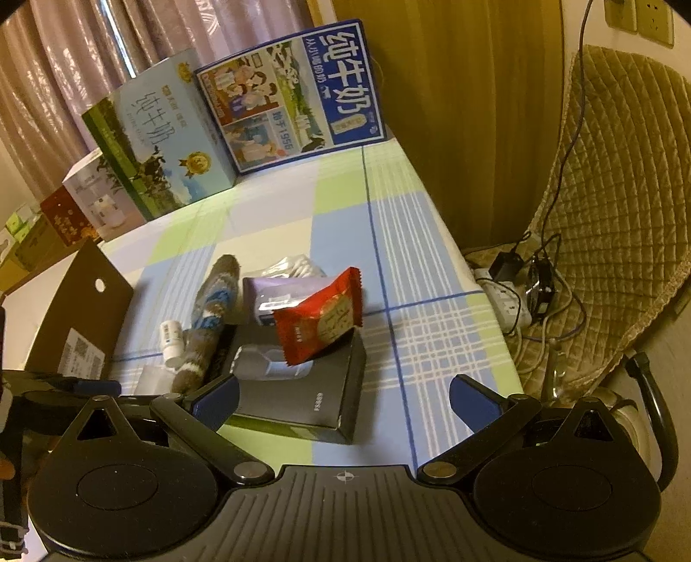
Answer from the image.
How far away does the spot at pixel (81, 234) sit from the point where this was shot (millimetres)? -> 534
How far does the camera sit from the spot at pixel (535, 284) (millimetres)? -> 554
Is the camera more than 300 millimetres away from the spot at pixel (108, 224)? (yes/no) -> yes
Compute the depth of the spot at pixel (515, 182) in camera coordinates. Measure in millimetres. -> 720
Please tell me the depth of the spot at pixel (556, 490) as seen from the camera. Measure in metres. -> 0.043
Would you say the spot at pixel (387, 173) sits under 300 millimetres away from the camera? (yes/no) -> no
